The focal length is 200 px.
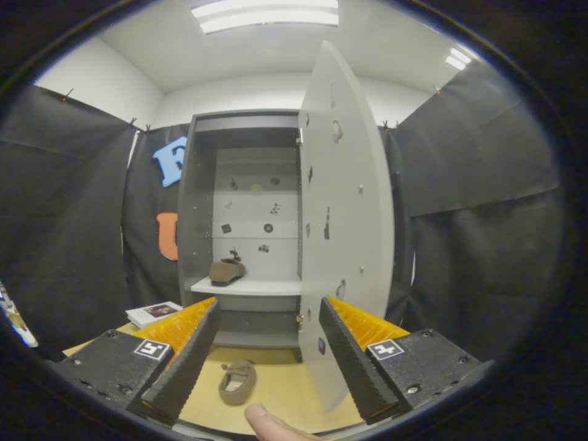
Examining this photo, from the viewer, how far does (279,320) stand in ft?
2.121

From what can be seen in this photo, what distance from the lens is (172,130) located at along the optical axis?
1.070m

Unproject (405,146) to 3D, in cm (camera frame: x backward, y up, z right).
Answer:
(-110.8, 56.9, 76.5)

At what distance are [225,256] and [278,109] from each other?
2.219 ft

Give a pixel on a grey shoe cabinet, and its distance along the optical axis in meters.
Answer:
(243, 227), 0.797 meters

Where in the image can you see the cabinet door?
[344,233]

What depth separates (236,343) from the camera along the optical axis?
46.3 cm

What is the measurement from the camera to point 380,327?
0.299 ft

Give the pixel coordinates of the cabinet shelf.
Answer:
[261,285]

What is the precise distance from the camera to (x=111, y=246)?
789 millimetres

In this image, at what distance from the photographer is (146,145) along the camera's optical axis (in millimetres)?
990

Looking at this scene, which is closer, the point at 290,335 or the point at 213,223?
the point at 290,335

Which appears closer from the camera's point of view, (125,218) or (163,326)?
(163,326)

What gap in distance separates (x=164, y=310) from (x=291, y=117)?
992 millimetres

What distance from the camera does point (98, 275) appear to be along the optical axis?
64.5 cm

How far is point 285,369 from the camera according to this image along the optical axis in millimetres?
473

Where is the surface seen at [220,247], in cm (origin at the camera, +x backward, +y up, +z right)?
(-77.6, -12.8, -30.1)

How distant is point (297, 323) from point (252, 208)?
0.546 meters

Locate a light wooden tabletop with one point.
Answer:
(291, 392)

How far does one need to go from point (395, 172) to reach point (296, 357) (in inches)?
49.92

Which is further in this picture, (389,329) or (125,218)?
(125,218)
